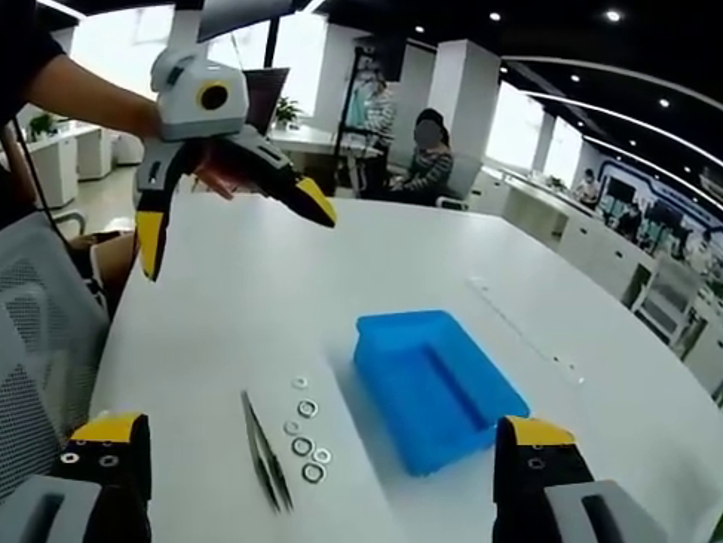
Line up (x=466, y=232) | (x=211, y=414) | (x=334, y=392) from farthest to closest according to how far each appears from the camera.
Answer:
(x=466, y=232) → (x=334, y=392) → (x=211, y=414)

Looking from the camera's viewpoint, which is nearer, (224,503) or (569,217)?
(224,503)

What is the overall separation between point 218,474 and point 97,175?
174.14 inches

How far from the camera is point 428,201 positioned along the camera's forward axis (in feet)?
7.280

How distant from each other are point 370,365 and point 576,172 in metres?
6.780

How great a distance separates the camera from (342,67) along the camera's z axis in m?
3.868

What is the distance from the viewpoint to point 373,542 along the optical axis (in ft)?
0.539

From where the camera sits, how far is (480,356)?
1.016ft

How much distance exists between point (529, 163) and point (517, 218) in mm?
3127

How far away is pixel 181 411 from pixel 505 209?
10.788 ft

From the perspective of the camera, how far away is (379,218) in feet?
2.618

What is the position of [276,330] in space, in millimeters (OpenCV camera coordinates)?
(-98, 68, 352)

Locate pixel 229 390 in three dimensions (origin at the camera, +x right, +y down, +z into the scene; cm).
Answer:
(-12.1, 11.2, 25.9)

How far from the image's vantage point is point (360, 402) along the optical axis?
286mm

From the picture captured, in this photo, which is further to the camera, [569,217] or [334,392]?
[569,217]

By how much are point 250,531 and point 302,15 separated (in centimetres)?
498.2

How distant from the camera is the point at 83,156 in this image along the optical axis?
2.595 meters

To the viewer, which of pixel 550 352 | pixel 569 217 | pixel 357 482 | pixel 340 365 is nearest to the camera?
pixel 357 482

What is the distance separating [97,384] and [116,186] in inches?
149.88

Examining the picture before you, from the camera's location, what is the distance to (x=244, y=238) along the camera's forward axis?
0.541 m

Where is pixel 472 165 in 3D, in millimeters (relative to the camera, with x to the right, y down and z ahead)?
(929, -865, 2366)

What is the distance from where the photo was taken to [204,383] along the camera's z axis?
257mm

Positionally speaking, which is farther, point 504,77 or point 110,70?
point 504,77
